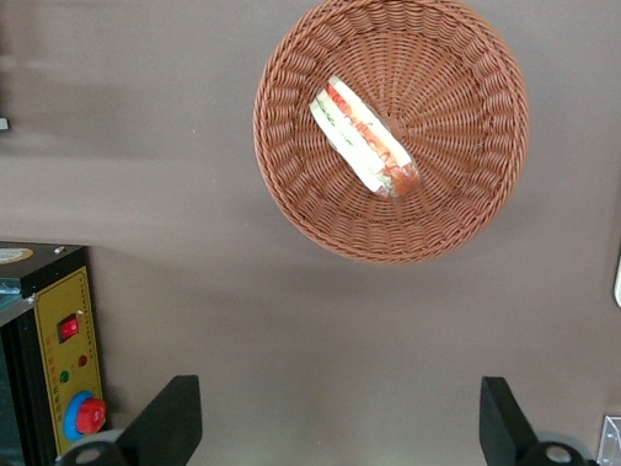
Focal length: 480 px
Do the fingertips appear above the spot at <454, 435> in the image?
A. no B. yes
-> B.
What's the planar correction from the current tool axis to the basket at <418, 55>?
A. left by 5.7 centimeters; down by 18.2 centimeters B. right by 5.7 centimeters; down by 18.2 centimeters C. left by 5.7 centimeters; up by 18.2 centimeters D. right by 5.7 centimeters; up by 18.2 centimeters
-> D.
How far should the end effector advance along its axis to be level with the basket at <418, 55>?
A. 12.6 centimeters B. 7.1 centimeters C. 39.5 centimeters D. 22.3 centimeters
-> C.
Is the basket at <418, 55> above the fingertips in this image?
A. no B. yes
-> B.
